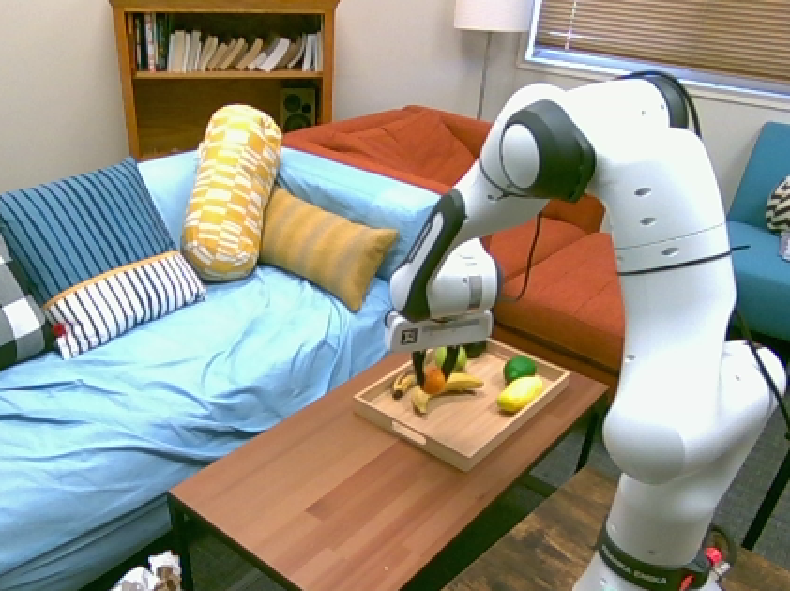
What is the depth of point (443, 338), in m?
1.359
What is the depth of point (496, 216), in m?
1.001
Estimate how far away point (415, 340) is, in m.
1.345
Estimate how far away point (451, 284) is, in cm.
115.2
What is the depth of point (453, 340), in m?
1.367
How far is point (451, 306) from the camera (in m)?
1.164
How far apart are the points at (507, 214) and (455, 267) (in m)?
0.176
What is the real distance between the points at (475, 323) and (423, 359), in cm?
11.5
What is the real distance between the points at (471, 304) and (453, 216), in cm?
19.3
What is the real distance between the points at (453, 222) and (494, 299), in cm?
20.5
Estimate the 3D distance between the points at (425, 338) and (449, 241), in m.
0.325
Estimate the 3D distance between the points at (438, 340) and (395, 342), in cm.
8.4
